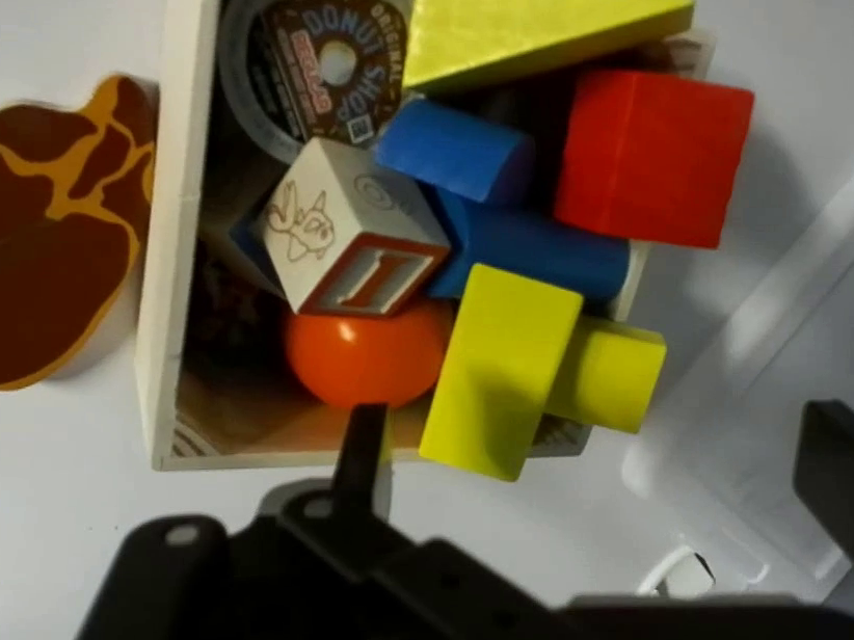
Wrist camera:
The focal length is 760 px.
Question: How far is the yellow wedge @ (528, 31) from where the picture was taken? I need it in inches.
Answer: roughly 6.4 in

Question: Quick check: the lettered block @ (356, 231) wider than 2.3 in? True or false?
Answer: false

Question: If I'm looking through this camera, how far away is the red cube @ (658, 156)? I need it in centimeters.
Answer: roughly 18.2 cm

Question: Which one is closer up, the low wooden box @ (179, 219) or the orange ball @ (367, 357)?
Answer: the low wooden box

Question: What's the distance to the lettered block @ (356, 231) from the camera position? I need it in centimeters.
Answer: roughly 16.3 cm

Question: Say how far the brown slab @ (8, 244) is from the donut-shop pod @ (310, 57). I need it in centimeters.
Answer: roughly 9.5 cm

